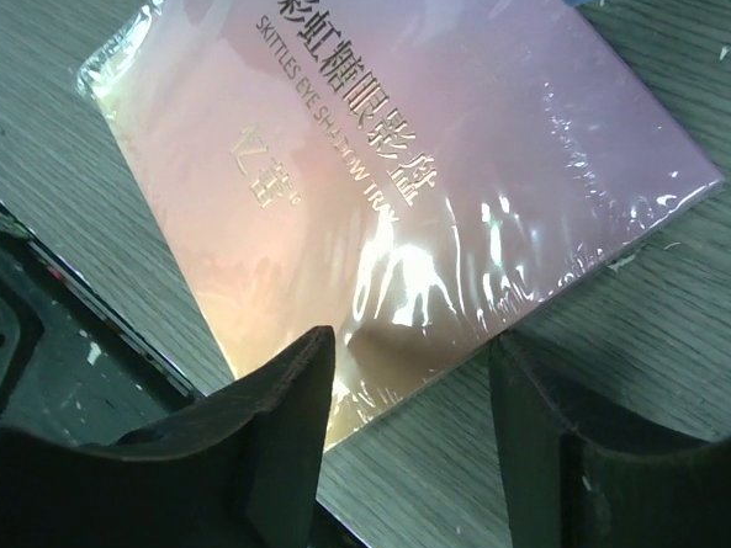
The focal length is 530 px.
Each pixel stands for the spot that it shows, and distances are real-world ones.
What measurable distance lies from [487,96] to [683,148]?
0.053 meters

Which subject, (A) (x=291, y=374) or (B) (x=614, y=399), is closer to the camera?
(A) (x=291, y=374)

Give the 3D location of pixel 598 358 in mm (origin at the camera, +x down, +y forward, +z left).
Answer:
(23, 136, -62)

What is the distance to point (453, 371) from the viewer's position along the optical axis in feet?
0.506

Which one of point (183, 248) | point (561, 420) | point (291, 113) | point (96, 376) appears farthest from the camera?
point (96, 376)

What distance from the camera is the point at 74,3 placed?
24.9 centimetres

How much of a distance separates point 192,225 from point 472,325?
0.112 m

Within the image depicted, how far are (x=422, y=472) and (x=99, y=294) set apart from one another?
15.6cm

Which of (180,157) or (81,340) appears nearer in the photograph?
(180,157)

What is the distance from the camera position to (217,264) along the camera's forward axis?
19.6cm

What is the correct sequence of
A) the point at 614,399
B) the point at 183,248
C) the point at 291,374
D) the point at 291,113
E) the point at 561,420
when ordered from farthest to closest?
the point at 183,248, the point at 291,113, the point at 614,399, the point at 291,374, the point at 561,420

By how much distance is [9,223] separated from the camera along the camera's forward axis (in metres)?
0.270

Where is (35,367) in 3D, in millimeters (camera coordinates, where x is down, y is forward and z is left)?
(42, 250, 145)

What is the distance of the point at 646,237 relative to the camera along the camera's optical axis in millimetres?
129

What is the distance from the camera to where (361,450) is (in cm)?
17.0

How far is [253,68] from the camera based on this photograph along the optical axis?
0.188m

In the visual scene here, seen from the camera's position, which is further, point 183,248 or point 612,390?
point 183,248

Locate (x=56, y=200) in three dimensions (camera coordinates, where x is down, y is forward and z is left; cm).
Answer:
(-3.3, 25.1, 13.7)

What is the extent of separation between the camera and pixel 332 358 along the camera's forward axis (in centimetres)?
14.1

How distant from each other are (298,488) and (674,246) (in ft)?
0.347

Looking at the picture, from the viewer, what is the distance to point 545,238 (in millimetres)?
138

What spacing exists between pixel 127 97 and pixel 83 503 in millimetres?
209

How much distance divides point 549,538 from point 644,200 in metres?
0.087
